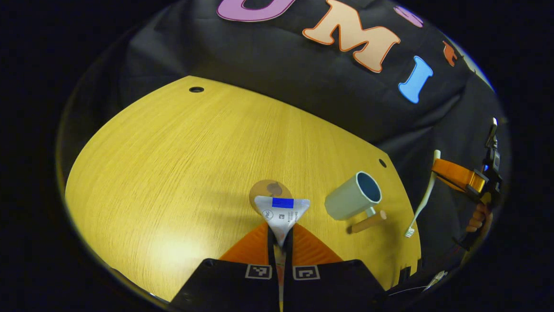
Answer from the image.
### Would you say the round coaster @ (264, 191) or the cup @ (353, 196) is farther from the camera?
the round coaster

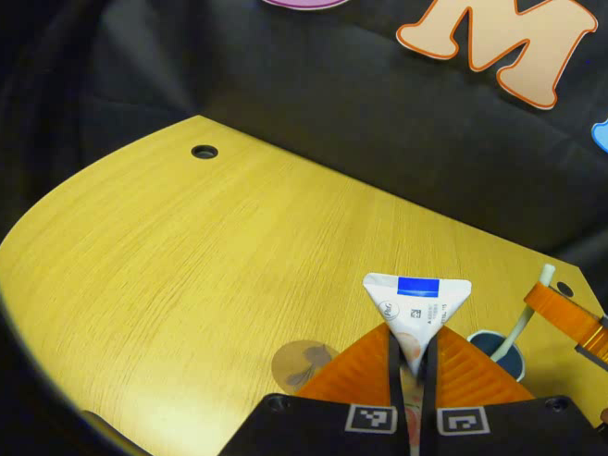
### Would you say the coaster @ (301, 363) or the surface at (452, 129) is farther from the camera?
the surface at (452, 129)

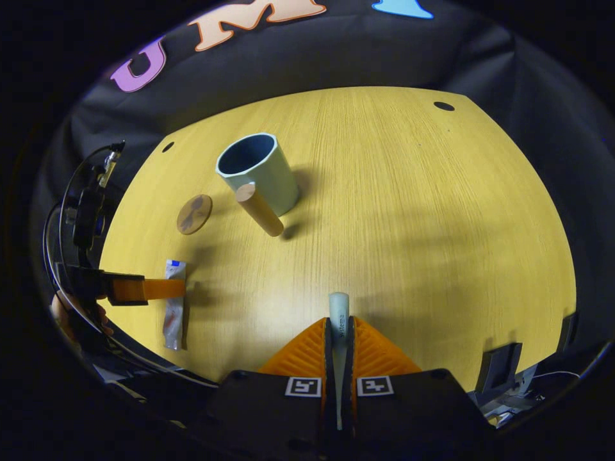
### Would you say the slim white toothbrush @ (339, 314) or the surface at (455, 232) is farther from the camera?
the surface at (455, 232)

